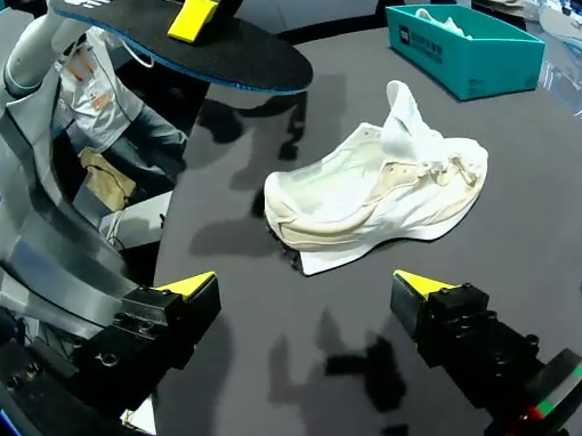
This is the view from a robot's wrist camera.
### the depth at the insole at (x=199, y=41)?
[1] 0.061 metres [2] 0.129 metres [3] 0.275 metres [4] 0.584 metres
2

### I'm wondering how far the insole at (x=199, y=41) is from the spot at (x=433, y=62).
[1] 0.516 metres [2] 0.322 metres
1

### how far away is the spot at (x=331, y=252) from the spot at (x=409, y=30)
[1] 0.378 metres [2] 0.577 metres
2

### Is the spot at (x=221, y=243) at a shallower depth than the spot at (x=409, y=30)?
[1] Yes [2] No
1

